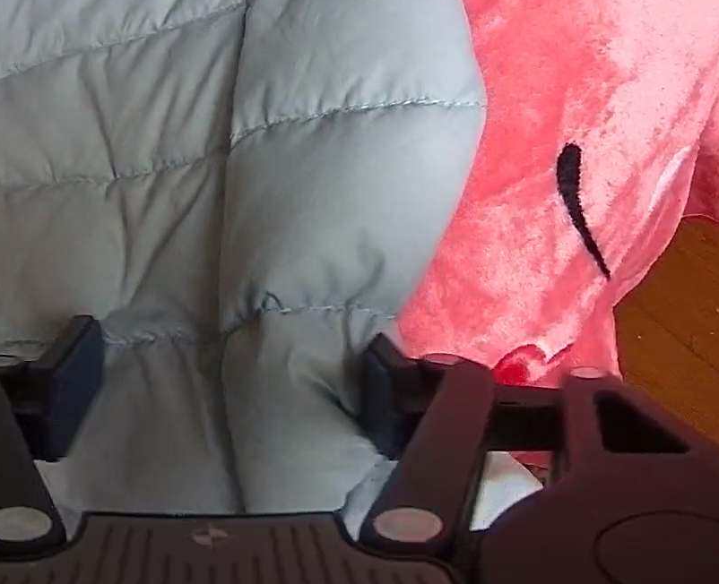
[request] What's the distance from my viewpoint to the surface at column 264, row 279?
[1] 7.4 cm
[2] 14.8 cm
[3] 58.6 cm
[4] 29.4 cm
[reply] 2
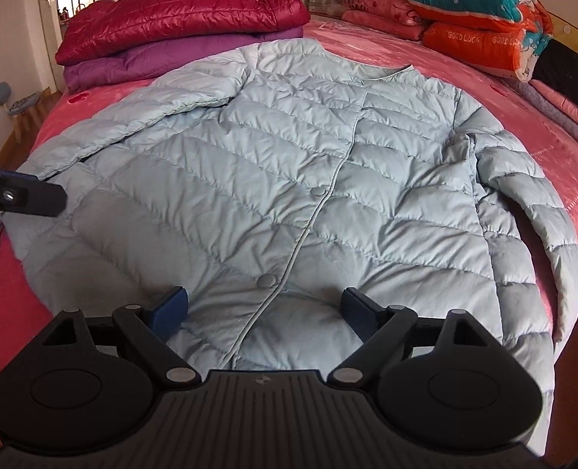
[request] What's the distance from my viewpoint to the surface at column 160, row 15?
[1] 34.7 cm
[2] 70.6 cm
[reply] 1
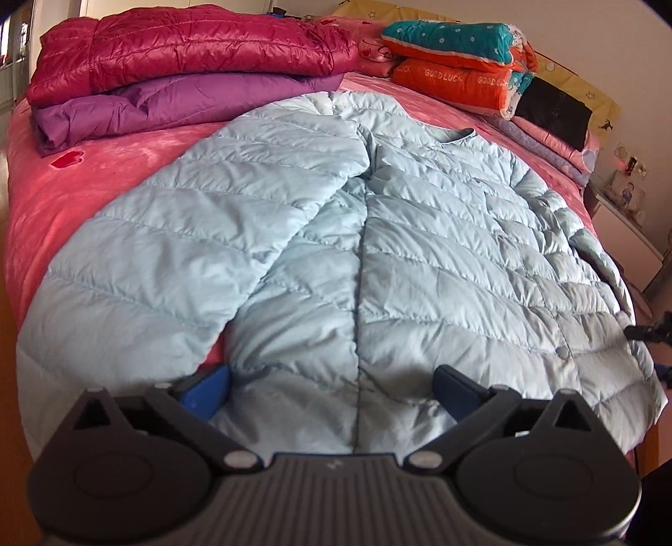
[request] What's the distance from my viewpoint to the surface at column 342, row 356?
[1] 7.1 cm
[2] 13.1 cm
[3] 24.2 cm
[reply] 2
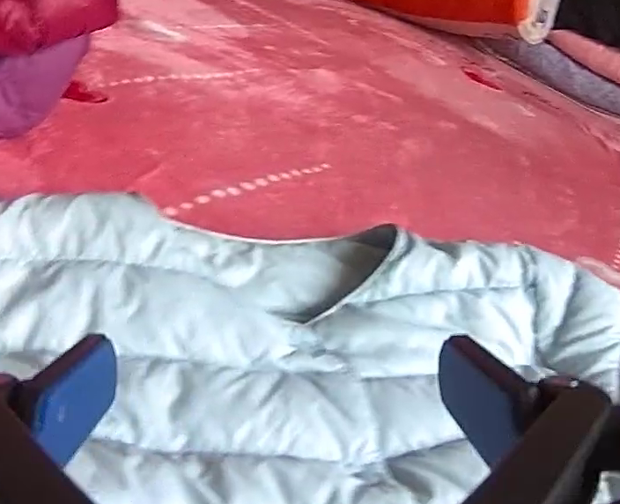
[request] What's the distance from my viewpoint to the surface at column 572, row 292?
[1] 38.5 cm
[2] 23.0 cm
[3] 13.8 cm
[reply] 1
